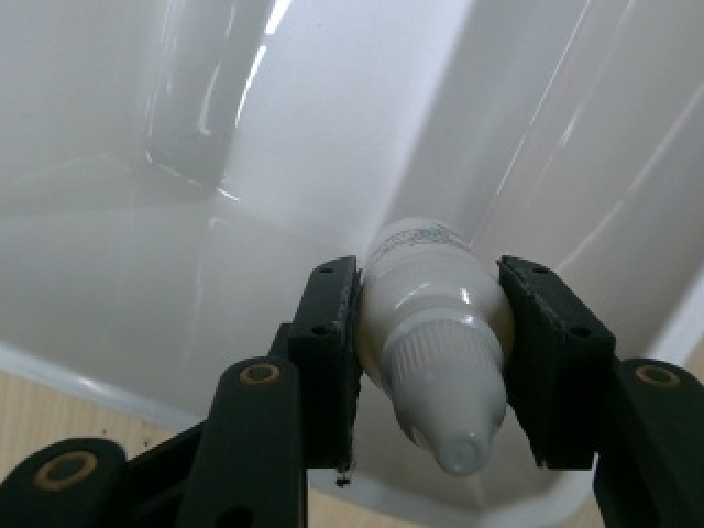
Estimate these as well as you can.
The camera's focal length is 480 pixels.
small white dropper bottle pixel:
(432, 339)
